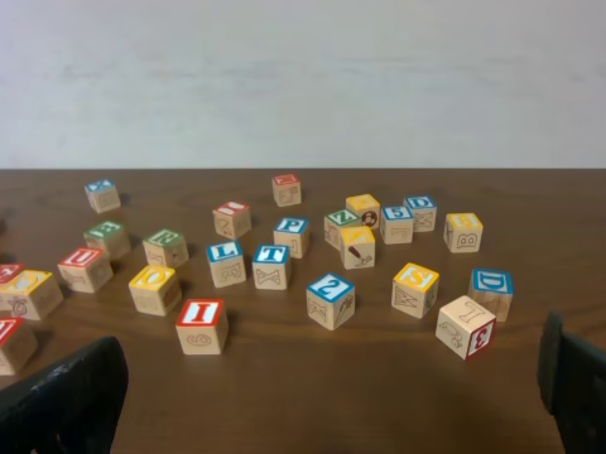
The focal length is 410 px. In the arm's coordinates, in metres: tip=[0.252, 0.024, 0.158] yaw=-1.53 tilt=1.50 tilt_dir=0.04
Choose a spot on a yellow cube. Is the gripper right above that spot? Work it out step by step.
Yellow cube: pixel (356, 247)
Where the gripper would land: below the picture
Gap right in the picture ≈ 0.018 m
Gap up in the picture ≈ 0.272 m
Picture right, in the arm's axes = (cos(yaw), sin(yaw)) = (cos(-1.53), sin(-1.53)) = (0.041, -0.999)
Picture up, in the arm's axes = (-sin(yaw), cos(yaw)) = (0.999, 0.041)
Move = gap right · picture right + gap up · picture up = 0.018 · (0.041, -0.999) + 0.272 · (0.999, 0.041) = (0.272, -0.007) m
Goal = tip + move = (0.252, 0.024) + (0.272, -0.007) = (0.524, 0.017) m
Length of the move = √(0.272² + (-0.007)²) = 0.272 m
Lined up (within 0.02 m)? 0.272 ≥ 0.02, so no
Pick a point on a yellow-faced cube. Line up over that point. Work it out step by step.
Yellow-faced cube: pixel (415, 283)
Where the gripper would land: below the picture
Gap right in the picture ≈ 0.065 m
Gap up in the picture ≈ 0.210 m
Picture right, in the arm's axes = (cos(yaw), sin(yaw)) = (cos(-1.53), sin(-1.53)) = (0.041, -0.999)
Picture up, in the arm's axes = (-sin(yaw), cos(yaw)) = (0.999, 0.041)
Move = gap right · picture right + gap up · picture up = 0.065 · (0.041, -0.999) + 0.210 · (0.999, 0.041) = (0.212, -0.056) m
Goal = tip + move = (0.252, 0.024) + (0.212, -0.056) = (0.464, -0.032) m
Length of the move = √(0.212² + (-0.056)²) = 0.219 m
Lined up to begin with (within 0.02 m)? 0.219 ≥ 0.02, so no
